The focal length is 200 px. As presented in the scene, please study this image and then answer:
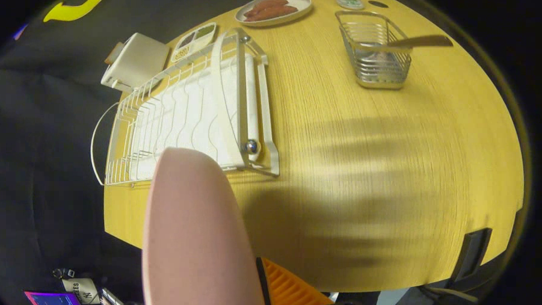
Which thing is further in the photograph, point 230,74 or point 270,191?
point 230,74

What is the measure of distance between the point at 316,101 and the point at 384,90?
10.1 centimetres

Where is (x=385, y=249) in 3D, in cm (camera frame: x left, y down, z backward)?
(-13.1, 11.2, -16.4)

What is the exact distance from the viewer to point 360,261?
17.0 cm

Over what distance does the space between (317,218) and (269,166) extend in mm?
99

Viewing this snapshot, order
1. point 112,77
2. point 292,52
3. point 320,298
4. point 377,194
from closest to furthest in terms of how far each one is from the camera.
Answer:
point 320,298 → point 377,194 → point 292,52 → point 112,77

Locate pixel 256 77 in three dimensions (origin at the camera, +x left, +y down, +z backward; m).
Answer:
(0.020, -0.152, -0.322)

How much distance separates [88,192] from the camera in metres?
0.65

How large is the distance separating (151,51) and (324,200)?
64.2 cm

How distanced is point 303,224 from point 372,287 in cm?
12.7

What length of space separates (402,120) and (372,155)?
73 millimetres

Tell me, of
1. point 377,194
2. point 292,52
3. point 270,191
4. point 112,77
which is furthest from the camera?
point 112,77

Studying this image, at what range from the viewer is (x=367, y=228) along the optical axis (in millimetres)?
183

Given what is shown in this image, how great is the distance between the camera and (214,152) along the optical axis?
306mm

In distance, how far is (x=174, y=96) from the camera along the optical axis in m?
0.40

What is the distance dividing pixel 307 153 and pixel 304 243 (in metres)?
0.13

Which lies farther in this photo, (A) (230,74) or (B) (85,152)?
(B) (85,152)

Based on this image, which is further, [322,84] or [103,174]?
[103,174]

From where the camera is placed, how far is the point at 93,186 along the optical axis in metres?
0.68

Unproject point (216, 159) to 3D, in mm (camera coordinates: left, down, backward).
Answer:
(83, 11, -297)

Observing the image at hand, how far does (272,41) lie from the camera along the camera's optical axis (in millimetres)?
345

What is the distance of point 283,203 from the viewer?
235 millimetres

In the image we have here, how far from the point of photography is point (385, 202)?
18.5 cm
